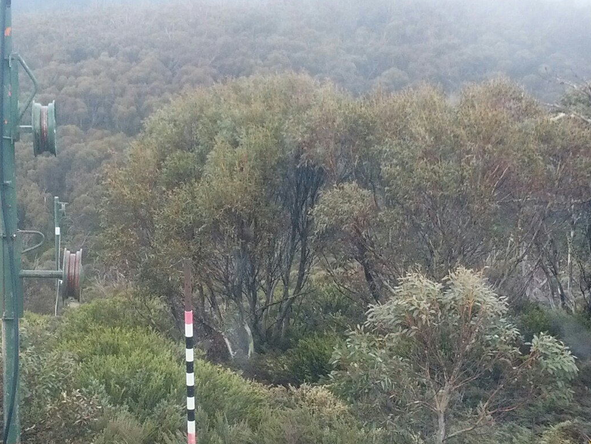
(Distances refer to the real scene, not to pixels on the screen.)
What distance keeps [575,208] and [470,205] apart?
8.16 ft

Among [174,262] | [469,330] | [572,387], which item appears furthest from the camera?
[174,262]

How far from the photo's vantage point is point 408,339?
251 inches

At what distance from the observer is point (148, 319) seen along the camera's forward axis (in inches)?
457

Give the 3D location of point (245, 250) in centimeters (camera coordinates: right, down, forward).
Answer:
(-72, 40, 1146)

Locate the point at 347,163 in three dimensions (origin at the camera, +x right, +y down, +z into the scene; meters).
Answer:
(0.70, -0.81, 11.36)

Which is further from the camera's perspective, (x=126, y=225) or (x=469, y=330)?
(x=126, y=225)

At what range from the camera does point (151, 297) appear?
38.5ft

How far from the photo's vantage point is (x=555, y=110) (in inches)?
501

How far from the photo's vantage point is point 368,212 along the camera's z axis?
10612 mm

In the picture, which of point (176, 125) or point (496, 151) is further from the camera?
point (176, 125)

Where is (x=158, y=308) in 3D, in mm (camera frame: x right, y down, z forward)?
(-2043, 1296, 11762)

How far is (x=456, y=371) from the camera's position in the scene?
20.7 feet

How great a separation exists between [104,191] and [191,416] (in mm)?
8713

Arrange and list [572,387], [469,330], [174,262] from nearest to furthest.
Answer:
[469,330] < [572,387] < [174,262]

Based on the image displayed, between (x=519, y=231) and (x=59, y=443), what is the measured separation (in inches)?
277

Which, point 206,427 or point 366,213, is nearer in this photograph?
point 206,427

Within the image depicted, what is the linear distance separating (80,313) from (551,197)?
6856 mm

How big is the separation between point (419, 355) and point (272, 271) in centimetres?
570

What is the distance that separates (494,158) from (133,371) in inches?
204

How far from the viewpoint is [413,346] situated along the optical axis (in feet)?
20.9

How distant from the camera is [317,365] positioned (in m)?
10.0

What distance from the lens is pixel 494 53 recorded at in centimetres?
2706
